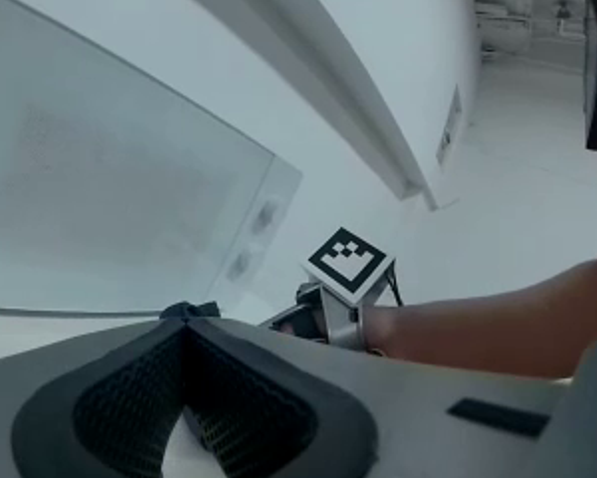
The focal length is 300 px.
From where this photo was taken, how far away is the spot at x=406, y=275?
Estimated at 285.1 centimetres.
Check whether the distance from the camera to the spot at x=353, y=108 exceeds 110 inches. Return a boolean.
False
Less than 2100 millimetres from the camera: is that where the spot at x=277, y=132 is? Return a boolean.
True
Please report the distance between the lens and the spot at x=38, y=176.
It's 16.1 centimetres away.
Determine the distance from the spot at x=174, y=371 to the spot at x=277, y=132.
About 96.5 centimetres, straight-line.
